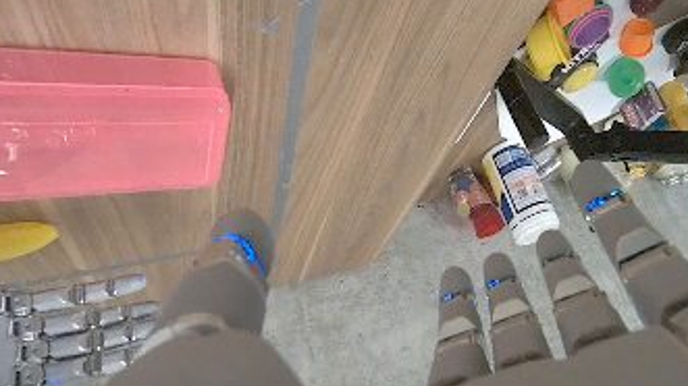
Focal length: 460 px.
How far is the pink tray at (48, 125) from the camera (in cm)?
37.3
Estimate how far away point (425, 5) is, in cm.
44.5
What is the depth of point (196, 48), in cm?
39.7
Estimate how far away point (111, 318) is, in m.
0.428
